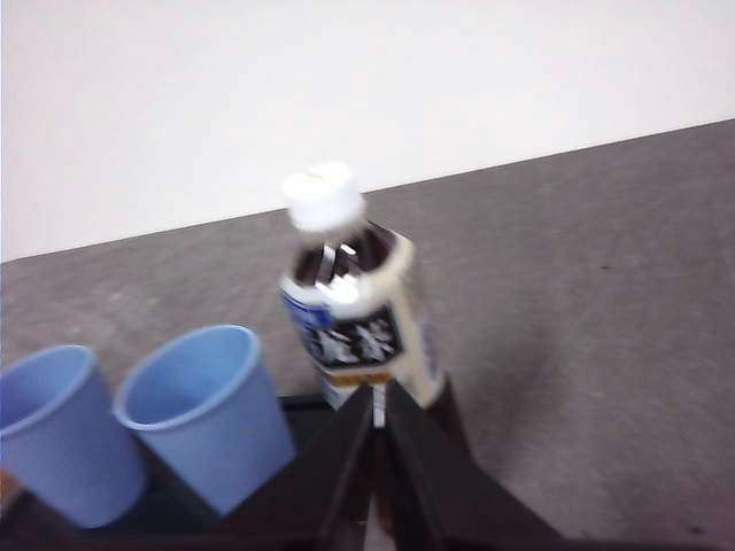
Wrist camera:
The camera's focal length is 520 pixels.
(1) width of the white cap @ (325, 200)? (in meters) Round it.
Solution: 0.03m
